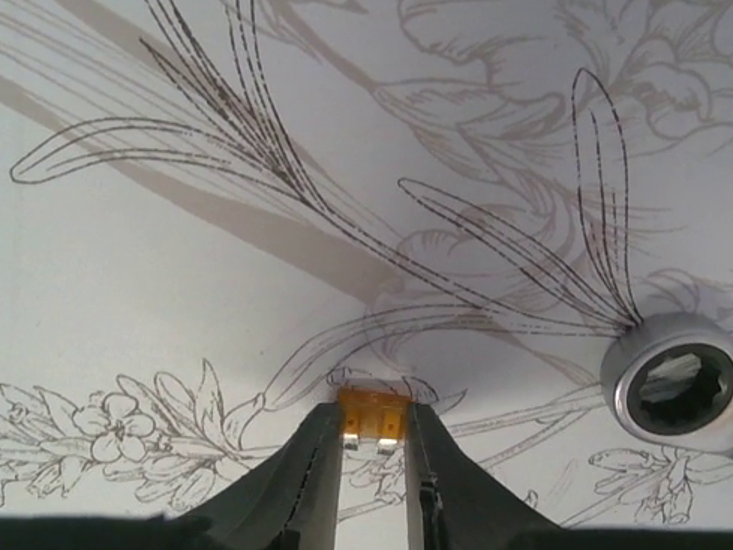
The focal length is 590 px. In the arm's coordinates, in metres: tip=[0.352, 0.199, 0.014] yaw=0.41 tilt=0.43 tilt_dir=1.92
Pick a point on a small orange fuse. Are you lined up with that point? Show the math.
Small orange fuse: at (372, 414)
Spot straight below the gripper: (357, 415)
Gap right in the picture ≈ 0.004 m
Gap up in the picture ≈ -0.001 m
Picture right, in the arm's axes = (cos(yaw), sin(yaw)) = (cos(0.41), sin(0.41)) = (0.917, 0.399)
Picture up, in the arm's axes = (-sin(yaw), cos(yaw)) = (-0.399, 0.917)
Move = gap right × picture right + gap up × picture up = 0.004 × (0.917, 0.399) + (-0.001) × (-0.399, 0.917) = (0.004, 0.001) m
Target = tip + move = (0.352, 0.199) + (0.004, 0.001) = (0.356, 0.200) m
Distance to move = √(0.004² + 0.001²) = 0.004 m
Lined up (within 0.02 m)? 0.004 < 0.02, so yes
